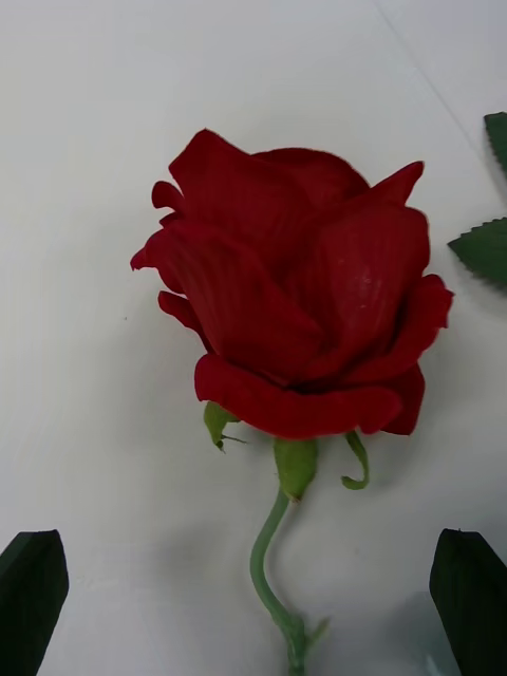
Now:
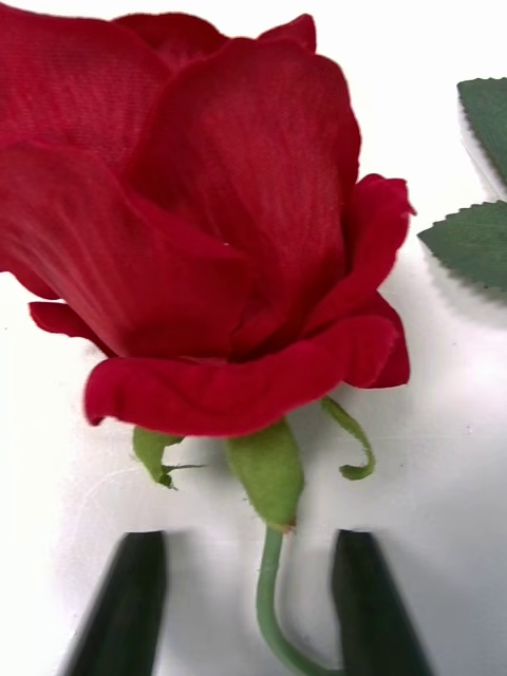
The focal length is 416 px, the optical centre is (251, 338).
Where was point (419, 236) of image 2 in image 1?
[450, 244]
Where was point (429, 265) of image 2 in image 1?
[457, 269]
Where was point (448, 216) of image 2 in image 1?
[473, 228]
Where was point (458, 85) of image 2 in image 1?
[485, 117]
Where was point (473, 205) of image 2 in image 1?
[494, 220]
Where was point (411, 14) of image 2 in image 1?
[445, 57]
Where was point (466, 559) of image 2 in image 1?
[482, 498]
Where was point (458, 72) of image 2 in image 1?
[485, 106]
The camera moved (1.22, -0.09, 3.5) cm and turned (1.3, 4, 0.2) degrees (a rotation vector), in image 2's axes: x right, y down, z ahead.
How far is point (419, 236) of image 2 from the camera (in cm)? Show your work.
In image 1: (450, 244)
Lens distortion: small
Without the rotation = (450, 244) rotated by (-1.3, -4, -0.2) degrees = (414, 256)
Shift in y = 256 − 236 = 20 px
Pixels from centre = 256 − 338 = -82 px
Depth = (focal length × move down − pixels from centre × move ahead) / shift = (416 × (-0.09) − (-82) × 3.5) / 20 = (-37.44 − (-287)) / 20 = 249.56 / 20 = 12.5 cm
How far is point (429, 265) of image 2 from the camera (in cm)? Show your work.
In image 1: (457, 269)
Lens distortion: small
Without the rotation = (457, 269) rotated by (-1.3, -4, -0.2) degrees = (421, 280)
Shift in y = 280 − 265 = 15 px
Pixels from centre = 280 − 338 = -58 px
Depth = (focal length × move down − pixels from centre × move ahead) / shift = (416 × (-0.09) − (-58) × 3.5) / 15 = (-37.44 − (-203)) / 15 = 165.56 / 15 = 11.0 cm
